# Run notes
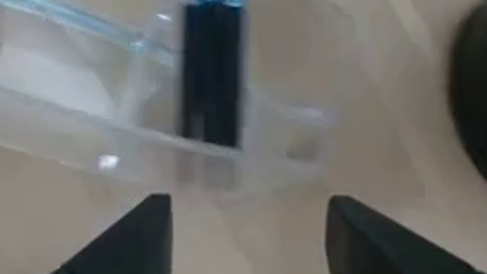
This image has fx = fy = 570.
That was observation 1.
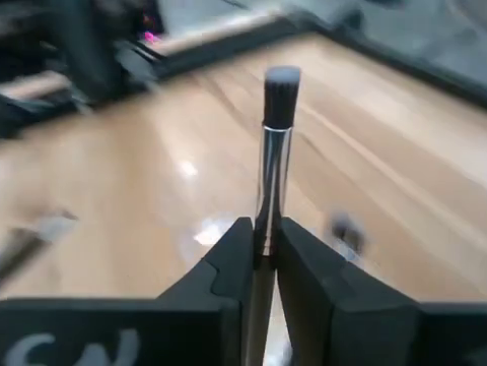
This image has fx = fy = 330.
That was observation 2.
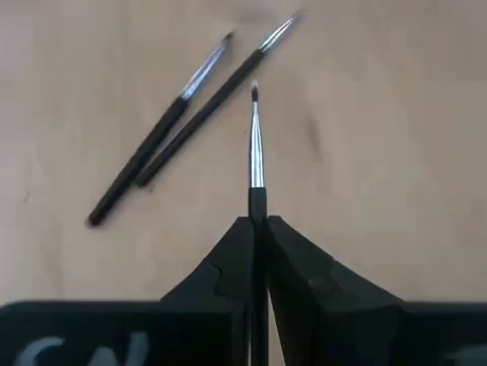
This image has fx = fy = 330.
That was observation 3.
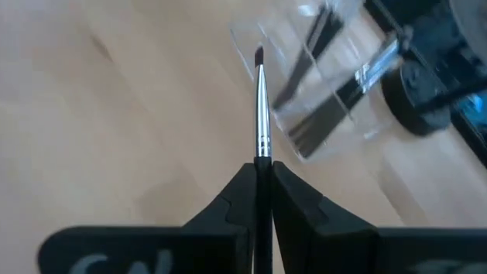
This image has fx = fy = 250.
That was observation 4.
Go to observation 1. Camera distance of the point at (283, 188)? 24.8 cm
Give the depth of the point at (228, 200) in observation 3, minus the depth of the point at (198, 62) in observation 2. -37.6 cm
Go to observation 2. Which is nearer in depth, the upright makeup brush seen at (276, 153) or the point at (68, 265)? the upright makeup brush seen at (276, 153)
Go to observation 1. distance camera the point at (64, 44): 23.0 cm
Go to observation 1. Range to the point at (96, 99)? 22.9 cm
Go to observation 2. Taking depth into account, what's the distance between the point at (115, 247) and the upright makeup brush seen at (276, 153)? 26.1 cm
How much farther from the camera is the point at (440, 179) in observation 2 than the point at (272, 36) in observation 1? 5.4 cm
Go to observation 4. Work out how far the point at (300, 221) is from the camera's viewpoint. 6.8 cm
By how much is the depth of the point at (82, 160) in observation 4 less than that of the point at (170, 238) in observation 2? 12.3 cm
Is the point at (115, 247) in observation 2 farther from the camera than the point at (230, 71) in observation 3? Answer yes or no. yes
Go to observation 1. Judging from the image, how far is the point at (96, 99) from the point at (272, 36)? 8.7 cm
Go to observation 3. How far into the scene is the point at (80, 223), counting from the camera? 17.0 cm
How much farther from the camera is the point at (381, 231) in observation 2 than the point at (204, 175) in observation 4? 6.7 cm
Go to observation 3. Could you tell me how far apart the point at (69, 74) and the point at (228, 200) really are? 13.4 cm
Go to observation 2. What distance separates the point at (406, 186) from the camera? 31.6 cm
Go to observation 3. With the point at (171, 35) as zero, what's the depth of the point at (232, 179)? -3.6 cm
